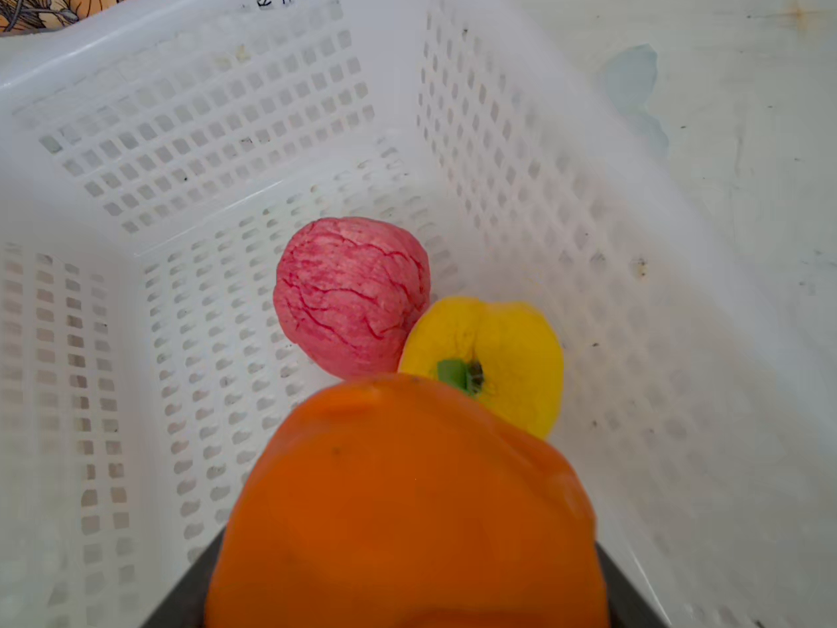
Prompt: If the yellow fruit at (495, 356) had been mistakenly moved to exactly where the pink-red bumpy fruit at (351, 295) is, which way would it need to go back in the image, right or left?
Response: right

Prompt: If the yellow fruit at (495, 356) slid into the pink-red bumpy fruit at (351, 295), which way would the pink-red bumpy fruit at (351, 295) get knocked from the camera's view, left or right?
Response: left

